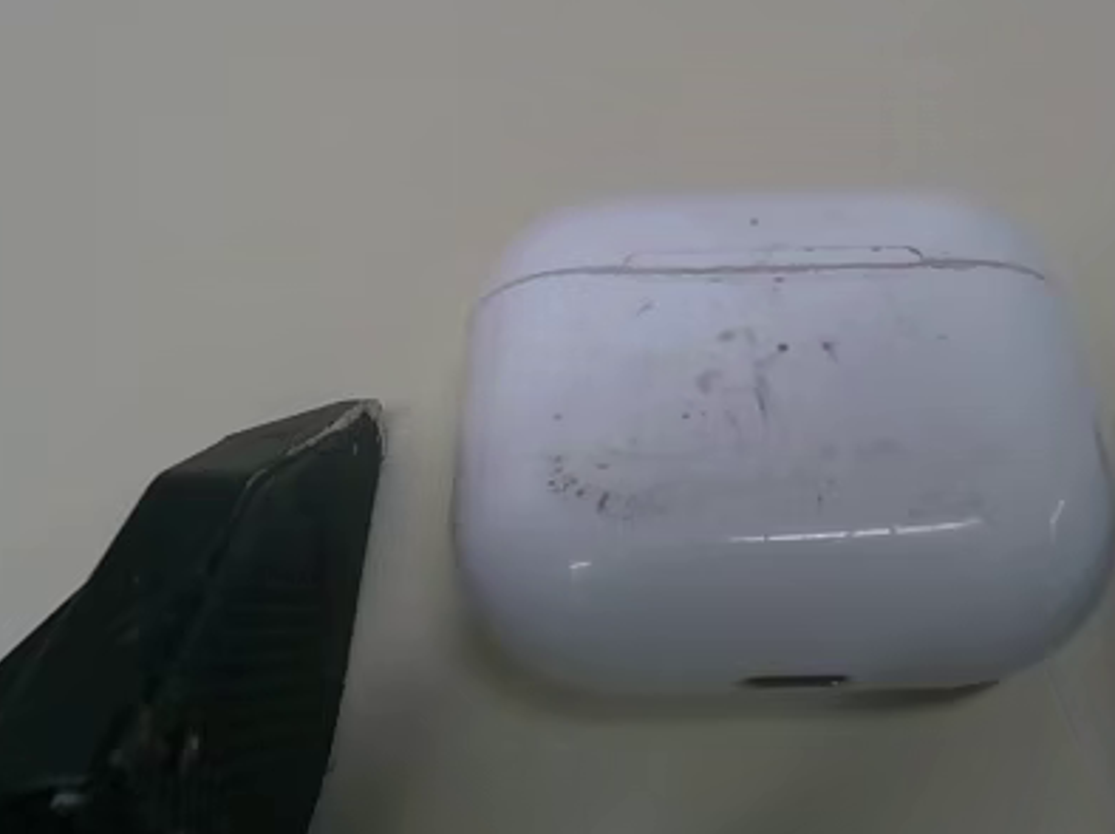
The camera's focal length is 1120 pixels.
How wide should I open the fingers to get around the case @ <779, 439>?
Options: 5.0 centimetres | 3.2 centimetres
5.0 centimetres
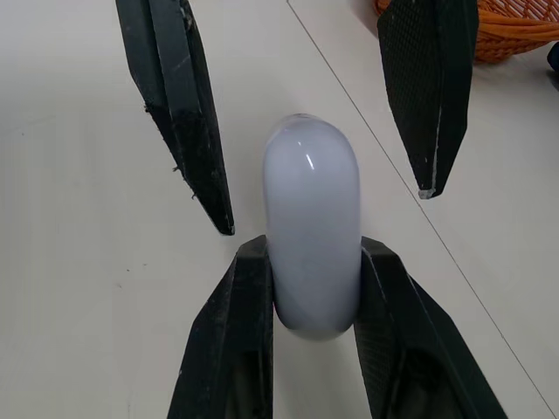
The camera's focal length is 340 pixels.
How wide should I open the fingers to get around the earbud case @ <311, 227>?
2.1 centimetres
